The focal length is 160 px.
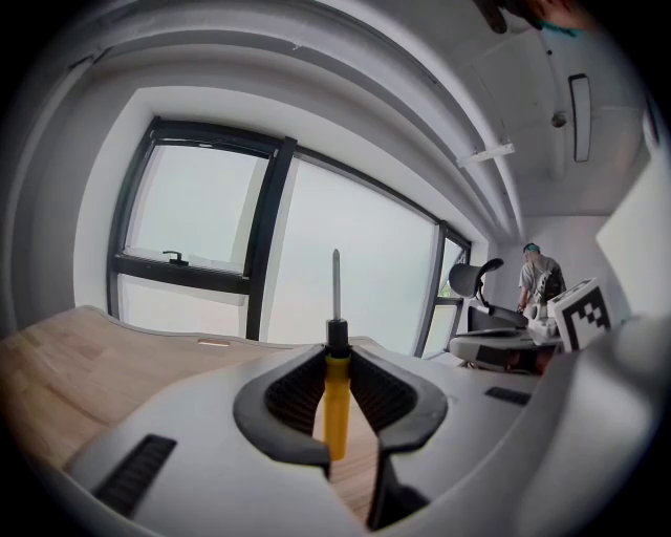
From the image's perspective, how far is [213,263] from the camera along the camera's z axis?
76.6 centimetres

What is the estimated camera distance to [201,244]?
28.65 inches

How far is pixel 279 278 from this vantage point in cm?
94.1

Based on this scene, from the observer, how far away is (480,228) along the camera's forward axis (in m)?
1.485

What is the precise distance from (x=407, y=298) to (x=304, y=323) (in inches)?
39.41

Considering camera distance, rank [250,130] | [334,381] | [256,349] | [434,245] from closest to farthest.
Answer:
[334,381] < [256,349] < [250,130] < [434,245]

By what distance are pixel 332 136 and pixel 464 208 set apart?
140.2 centimetres

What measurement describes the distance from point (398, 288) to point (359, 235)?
2.081ft

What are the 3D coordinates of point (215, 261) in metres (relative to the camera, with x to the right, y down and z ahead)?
(-0.676, -0.037, 0.771)

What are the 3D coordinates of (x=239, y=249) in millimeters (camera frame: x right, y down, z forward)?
(-546, -110, 822)

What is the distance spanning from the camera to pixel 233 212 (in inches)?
30.96

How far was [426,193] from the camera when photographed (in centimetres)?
111.9

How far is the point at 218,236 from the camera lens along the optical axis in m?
0.766

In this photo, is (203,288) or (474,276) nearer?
(474,276)

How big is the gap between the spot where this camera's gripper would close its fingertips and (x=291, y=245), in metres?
0.912

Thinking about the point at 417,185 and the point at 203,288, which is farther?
the point at 417,185

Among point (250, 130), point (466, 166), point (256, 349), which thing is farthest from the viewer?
point (466, 166)

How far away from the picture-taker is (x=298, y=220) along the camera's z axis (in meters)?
0.959

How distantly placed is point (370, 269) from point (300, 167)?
892mm

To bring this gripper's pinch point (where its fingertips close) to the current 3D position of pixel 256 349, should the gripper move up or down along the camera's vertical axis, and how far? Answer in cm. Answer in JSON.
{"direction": "down", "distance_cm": 23.2}

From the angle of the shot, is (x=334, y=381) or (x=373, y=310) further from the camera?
(x=373, y=310)

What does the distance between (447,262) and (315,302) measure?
1817 millimetres

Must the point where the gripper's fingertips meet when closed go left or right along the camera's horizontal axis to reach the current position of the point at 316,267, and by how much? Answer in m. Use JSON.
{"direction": "left", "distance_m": 0.135}

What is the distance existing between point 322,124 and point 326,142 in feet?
0.472

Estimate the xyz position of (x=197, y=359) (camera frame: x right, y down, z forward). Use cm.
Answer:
(-40.4, 26.7, 33.9)

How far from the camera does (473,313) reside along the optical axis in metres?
0.728

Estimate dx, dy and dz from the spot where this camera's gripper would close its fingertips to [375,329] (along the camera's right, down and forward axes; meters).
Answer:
(0.345, 0.484, 1.197)
